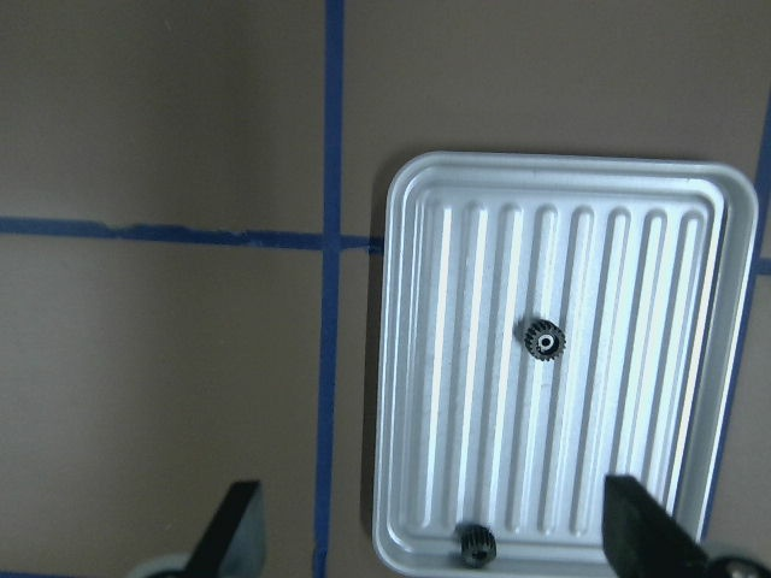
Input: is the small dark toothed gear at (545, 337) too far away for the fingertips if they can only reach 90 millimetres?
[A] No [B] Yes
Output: B
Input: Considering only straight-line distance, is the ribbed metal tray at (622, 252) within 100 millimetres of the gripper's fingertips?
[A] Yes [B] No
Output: B
